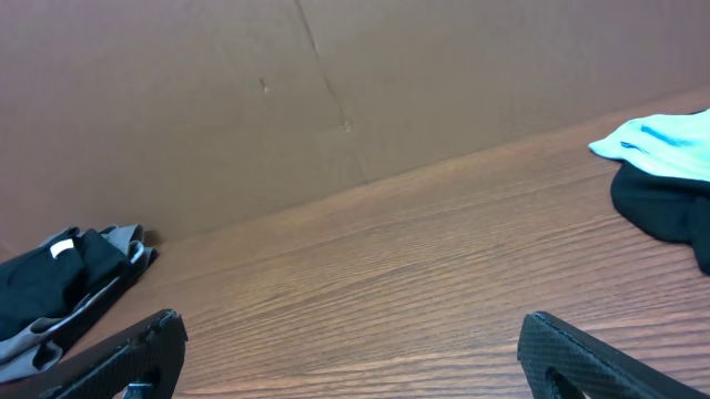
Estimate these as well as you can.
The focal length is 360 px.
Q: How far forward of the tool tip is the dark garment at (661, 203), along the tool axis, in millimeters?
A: 229 millimeters from the fingertips.
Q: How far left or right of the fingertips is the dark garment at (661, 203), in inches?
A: From here, 11.2 inches to the right.
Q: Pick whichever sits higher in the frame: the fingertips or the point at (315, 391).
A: In the frame, the fingertips appear higher than the point at (315, 391).
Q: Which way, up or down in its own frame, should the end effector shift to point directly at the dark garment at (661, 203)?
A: It's down in the gripper's frame.
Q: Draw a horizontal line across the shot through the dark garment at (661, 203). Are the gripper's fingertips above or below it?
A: In the shot, the gripper's fingertips are below the dark garment at (661, 203).
